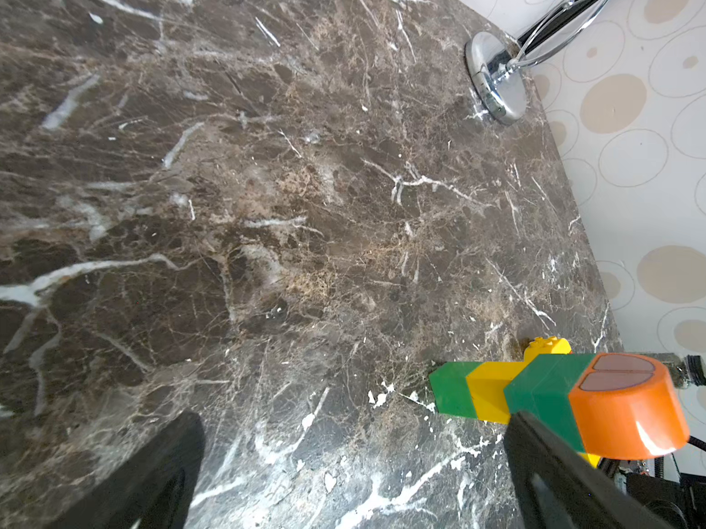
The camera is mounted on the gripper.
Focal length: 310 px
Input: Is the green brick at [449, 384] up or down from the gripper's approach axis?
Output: Down
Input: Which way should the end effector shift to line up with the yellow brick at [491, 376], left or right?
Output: Right
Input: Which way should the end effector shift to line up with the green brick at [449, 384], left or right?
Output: Right
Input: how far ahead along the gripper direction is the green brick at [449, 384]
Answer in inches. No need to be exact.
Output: 5 inches
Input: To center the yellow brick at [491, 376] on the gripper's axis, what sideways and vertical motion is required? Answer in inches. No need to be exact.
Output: Right 4 inches, down 3 inches
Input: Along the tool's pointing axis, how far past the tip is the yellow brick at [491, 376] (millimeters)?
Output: 100 millimeters
